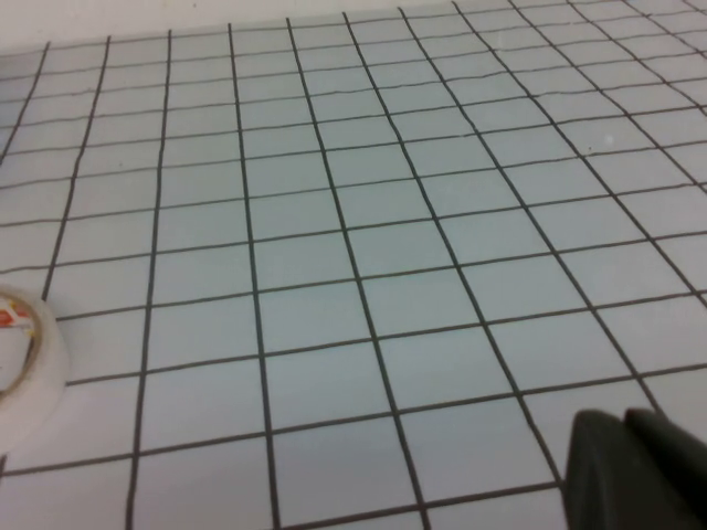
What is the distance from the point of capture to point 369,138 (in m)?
0.417

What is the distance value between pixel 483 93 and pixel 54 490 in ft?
1.178

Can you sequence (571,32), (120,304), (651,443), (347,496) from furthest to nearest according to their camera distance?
(571,32), (120,304), (347,496), (651,443)

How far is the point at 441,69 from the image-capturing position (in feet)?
1.611

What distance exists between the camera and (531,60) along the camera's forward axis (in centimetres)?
49.7

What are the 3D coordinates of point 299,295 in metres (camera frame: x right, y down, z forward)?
(-0.021, 0.011, 0.308)

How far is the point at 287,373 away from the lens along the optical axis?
0.894ft

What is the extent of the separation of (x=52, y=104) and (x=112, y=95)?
4.0 cm

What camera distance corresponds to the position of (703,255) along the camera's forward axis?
1.059 ft

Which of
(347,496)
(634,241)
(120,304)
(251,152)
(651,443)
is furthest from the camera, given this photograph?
(251,152)

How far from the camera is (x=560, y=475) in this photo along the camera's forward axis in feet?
0.771

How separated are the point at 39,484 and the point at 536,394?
185 millimetres

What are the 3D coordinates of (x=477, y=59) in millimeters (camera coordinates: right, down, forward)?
(100, -160, 503)

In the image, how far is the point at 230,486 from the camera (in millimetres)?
234

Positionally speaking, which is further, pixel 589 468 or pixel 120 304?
pixel 120 304

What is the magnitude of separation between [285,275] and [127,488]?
12.3 cm

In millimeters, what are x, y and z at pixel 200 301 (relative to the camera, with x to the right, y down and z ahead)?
(-66, 14, 307)

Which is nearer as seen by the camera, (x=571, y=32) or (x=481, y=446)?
(x=481, y=446)

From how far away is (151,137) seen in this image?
16.76 inches

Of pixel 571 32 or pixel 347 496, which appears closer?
pixel 347 496

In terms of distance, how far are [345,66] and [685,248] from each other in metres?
0.277

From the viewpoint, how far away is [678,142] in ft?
1.320

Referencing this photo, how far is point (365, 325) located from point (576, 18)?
15.74 inches
